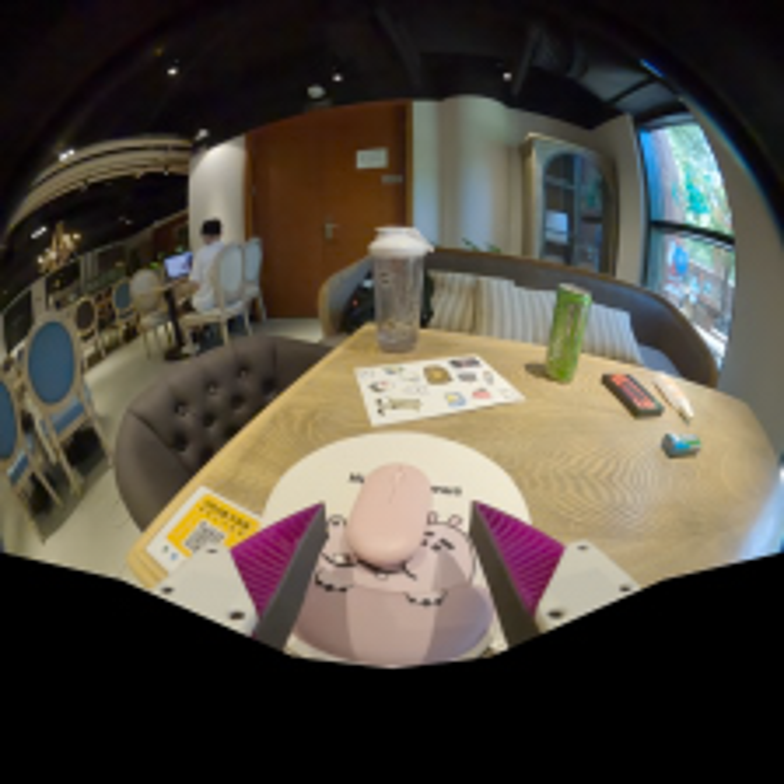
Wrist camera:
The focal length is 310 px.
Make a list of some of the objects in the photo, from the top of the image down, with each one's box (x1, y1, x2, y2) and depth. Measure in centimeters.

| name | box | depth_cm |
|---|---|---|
| clear plastic bottle | [368, 228, 434, 354] | 44.0 |
| blue upholstered chair | [242, 238, 266, 322] | 265.5 |
| blue upholstered chair | [182, 245, 252, 346] | 218.3 |
| striped cushion | [430, 273, 476, 332] | 135.3 |
| striped cushion | [472, 276, 644, 364] | 115.1 |
| green can | [546, 284, 592, 382] | 38.4 |
| brown tufted chair | [116, 336, 329, 528] | 51.5 |
| white sticker sheet | [354, 357, 525, 427] | 41.9 |
| round mouse pad | [262, 430, 532, 662] | 28.0 |
| pink computer mouse | [346, 462, 430, 570] | 20.9 |
| yellow QR code card | [147, 486, 262, 570] | 22.5 |

